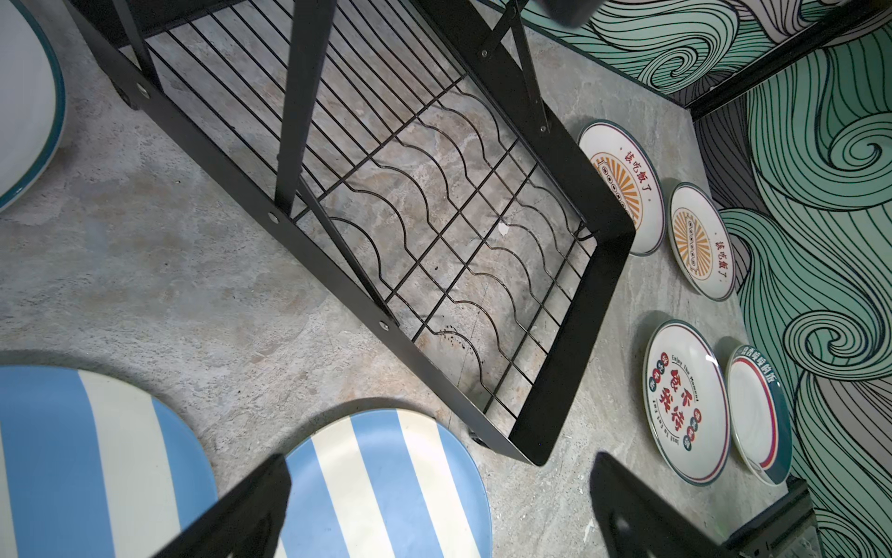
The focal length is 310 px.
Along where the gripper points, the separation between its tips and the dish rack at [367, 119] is 26.9 cm.
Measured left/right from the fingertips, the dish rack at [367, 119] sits 6.5 cm to the left.
